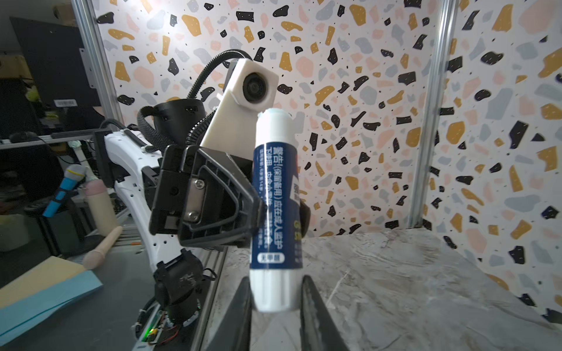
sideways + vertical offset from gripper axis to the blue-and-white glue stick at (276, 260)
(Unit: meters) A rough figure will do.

0.00 to the right / 0.02 up

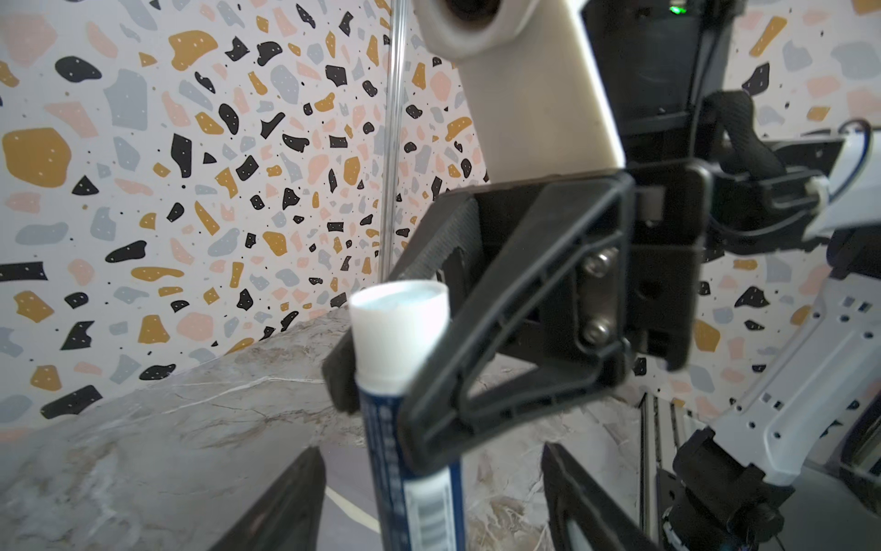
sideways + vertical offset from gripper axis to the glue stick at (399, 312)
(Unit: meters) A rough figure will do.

0.01 to the left / 0.06 up

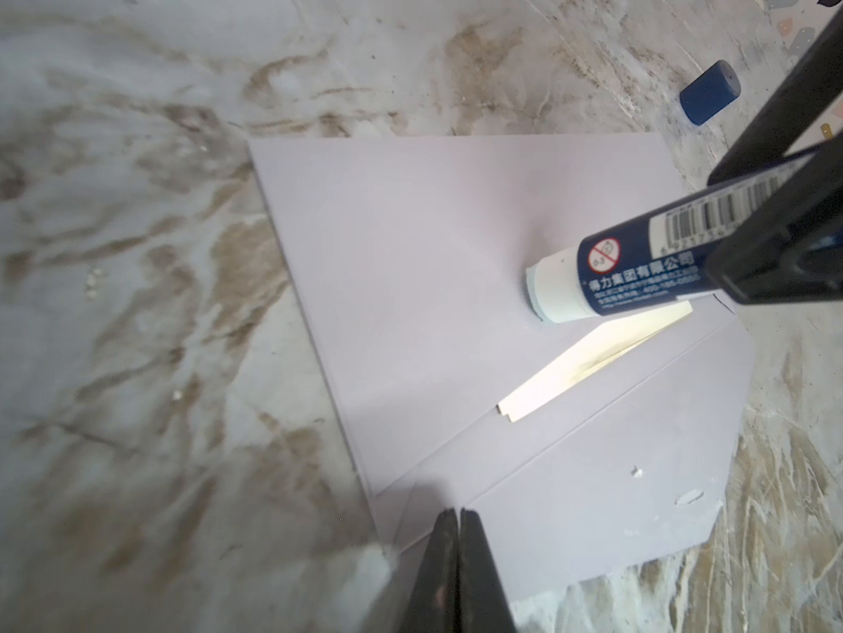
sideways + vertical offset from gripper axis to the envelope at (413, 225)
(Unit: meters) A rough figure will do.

0.01 to the left / 0.07 up

